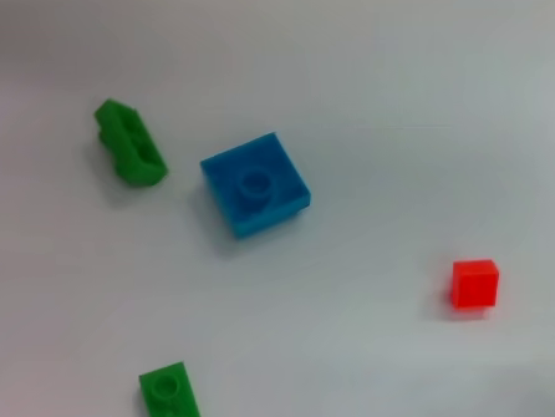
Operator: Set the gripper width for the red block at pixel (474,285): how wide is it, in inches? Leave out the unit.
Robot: 0.6
